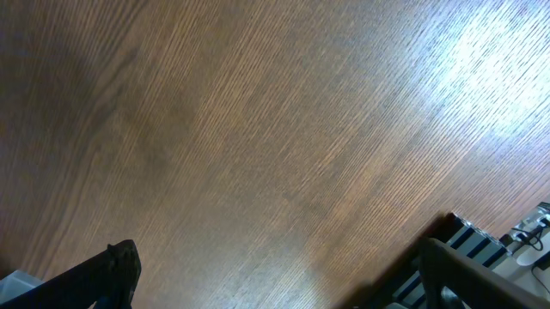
Operator: Estimate the distance between the camera and the surface at (39, 166). Reply in plain English.
Robot: I'd say 273 millimetres.
Operator: How far does the camera sit from the surface at (253, 210)? Reply in plain English.
Robot: It's about 279 millimetres away.
Operator: Which would the camera see as farther away: the surface at (464, 33) or the surface at (131, 224)? Reply in plain English.
Robot: My answer is the surface at (131, 224).
Operator: From this vantage point, how far off is the surface at (86, 249)? Reply in plain English.
Robot: The surface at (86, 249) sits about 308 millimetres away.
Operator: Please estimate how far the surface at (217, 144) lies from the surface at (131, 224). Reply in plain English.
Robot: About 134 millimetres apart.
